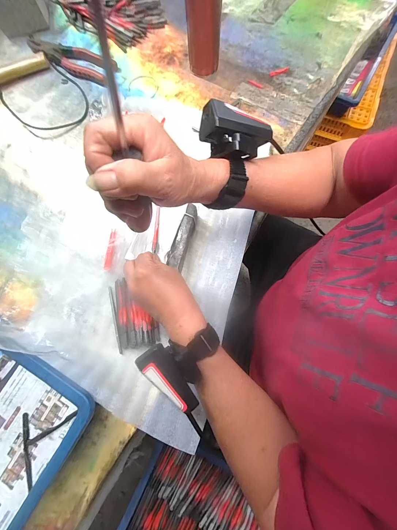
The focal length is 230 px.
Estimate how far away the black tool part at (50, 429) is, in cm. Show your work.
Edge pixels: (22, 418), (76, 415)
Actual size across the line of sight: about 7.6 cm
Size in the image = sqrt((76 - 22)^2 + (418 - 415)^2) = 54 px
Depth = focal length * actual size / size in the image = 230 * 7.6 / 54 = 32.4 cm
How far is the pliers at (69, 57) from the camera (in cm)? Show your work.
Edge pixels: (26, 42), (102, 67)
Actual size across the line of sight: about 16.6 cm
Size in the image = sqrt((102 - 26)^2 + (67 - 42)^2) = 80 px
Depth = focal length * actual size / size in the image = 230 * 16.6 / 80 = 47.7 cm
